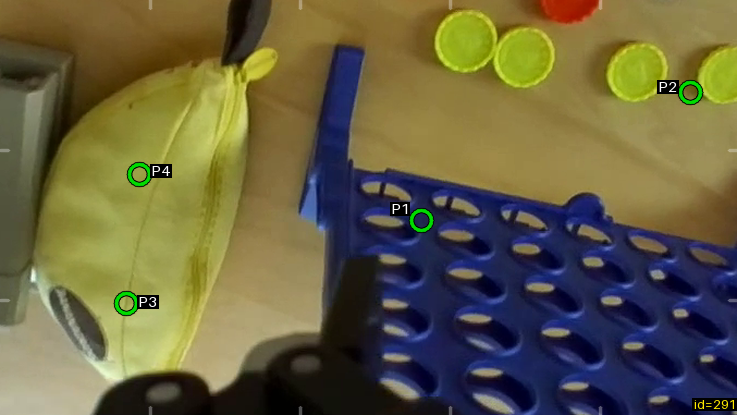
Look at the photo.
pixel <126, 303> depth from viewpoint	42.7 centimetres
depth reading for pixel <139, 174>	40.2 centimetres
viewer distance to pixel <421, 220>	36.5 centimetres
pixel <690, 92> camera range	42.4 centimetres
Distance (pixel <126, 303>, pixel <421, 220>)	16.6 centimetres
